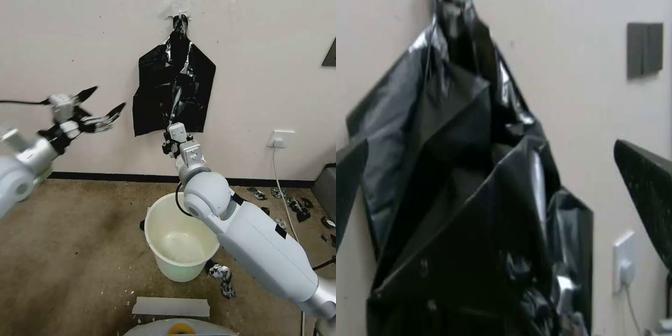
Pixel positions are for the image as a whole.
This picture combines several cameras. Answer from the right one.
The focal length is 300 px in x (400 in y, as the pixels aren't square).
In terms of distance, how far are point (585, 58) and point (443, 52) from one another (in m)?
0.36

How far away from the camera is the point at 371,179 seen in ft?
0.98

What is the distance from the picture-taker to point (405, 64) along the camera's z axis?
1.017 ft

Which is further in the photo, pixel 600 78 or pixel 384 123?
pixel 600 78

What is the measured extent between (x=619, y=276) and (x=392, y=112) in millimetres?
624

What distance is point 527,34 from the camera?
49.1cm

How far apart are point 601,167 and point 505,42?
318 millimetres

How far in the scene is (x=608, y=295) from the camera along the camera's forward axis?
2.378 feet

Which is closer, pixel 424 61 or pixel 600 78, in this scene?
pixel 424 61

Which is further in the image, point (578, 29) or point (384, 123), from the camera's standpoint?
point (578, 29)

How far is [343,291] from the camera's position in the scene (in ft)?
1.03

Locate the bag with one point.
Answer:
(467,184)

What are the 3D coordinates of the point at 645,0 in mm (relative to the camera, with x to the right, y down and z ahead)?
(328, -296, 731)

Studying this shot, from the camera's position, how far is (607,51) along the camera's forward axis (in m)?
0.64

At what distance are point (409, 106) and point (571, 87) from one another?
1.180 feet

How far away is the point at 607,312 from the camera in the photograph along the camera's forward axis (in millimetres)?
728

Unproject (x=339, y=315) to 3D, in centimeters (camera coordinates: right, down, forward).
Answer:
(-18.0, 12.2, 31.2)

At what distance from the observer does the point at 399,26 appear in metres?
0.33
